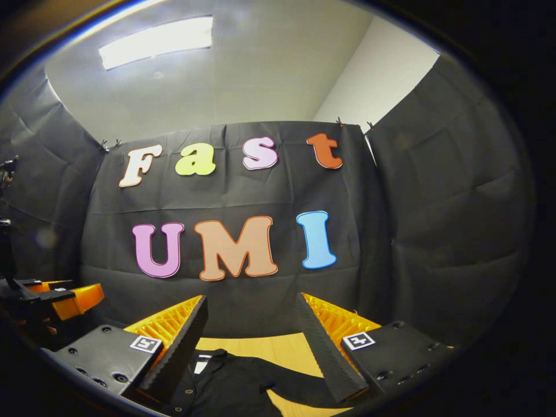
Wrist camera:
**distance from camera to the point at 302,361? Answer in inches. Reply in plain English.**
Judging by eye, the point at 302,361 is 17 in from the camera.

**Depth of the point at 275,339 from the viewer? Answer in inches. Reply in plain English.**
The point at 275,339 appears at a camera distance of 24 in.

**What's the length of the vector from the point at 292,193 to the point at 248,158? Answer in inches. Reply in plain English.**
The straight-line distance between the point at 292,193 and the point at 248,158 is 13 in.

